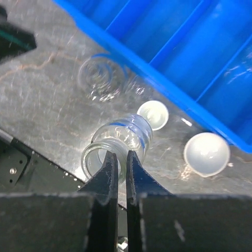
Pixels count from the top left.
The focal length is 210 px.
The spot at (221, 122) vs the spot at (18, 204): is the first one farther from the camera? (yes/no)
Answer:
yes
Depth reading at the spot at (120, 64)? Use a full sentence.
Answer:
The spot at (120, 64) is at a depth of 12.4in.
Between the spot at (13, 112) and the spot at (246, 99), which is further from where the shot was taken? Use a full sentence.
Answer:
Of the spot at (246, 99) and the spot at (13, 112), the one farther from the camera is the spot at (13, 112).
Guess how far the spot at (209, 13) is from the lens. Use a full sentence.
Answer:
The spot at (209, 13) appears at a camera distance of 12.9in.
I'm checking: the spot at (240, 53) further than 10in from the camera? (yes/no)
Answer:
yes
Checking: how far is the spot at (18, 204) from the spot at (221, 122)? Use a full sentence.
Answer:
The segment joining the spot at (18, 204) and the spot at (221, 122) has a length of 13.2in.
